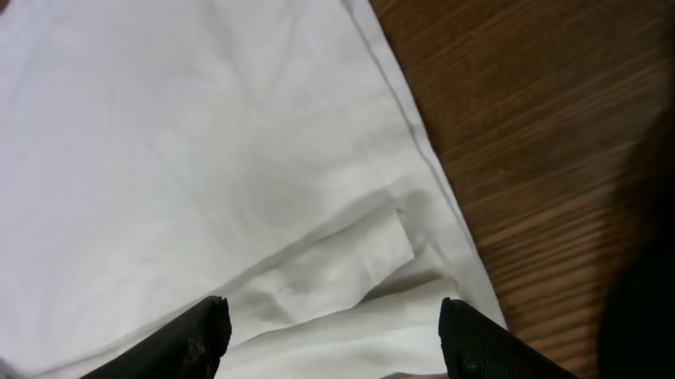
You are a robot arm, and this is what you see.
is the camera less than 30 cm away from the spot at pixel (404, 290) yes
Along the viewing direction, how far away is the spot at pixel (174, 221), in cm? about 23.0 cm
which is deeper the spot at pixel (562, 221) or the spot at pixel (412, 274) the spot at pixel (412, 274)
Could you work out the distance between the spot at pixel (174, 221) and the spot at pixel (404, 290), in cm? about 15.6 cm
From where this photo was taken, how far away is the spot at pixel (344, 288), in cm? about 18.4 cm
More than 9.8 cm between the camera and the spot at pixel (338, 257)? yes
